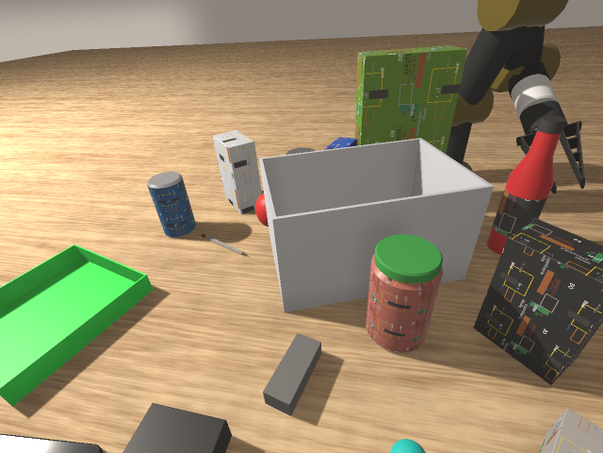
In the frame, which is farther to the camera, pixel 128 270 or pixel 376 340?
pixel 128 270

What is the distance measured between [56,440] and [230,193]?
51.3 centimetres

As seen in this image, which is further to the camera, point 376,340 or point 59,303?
point 59,303

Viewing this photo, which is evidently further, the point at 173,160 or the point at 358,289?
the point at 173,160

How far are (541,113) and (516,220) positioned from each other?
225 mm

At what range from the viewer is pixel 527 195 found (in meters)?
0.502

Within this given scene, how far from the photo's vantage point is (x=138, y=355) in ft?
1.458

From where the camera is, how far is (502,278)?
1.263 ft

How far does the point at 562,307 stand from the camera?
1.107 feet

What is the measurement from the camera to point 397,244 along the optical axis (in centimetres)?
39.1

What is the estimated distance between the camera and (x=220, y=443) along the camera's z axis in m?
0.324

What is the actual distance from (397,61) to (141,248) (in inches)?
23.23

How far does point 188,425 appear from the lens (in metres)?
0.332

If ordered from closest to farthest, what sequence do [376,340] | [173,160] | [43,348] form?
[376,340] → [43,348] → [173,160]

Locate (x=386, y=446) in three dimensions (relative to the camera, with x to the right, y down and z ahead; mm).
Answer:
(89, 230, 337)

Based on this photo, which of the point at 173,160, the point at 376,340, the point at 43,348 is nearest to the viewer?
the point at 376,340

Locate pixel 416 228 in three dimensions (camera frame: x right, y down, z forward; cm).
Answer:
(16.1, 0.3, 44.9)

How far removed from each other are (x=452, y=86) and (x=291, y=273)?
1.455ft

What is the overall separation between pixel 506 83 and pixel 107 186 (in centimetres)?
101.0

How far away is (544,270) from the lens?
340 mm

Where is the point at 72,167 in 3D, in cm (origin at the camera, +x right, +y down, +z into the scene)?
(-72.6, -18.6, 102.2)

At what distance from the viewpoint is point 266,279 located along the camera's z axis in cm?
55.4

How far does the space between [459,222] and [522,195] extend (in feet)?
0.454
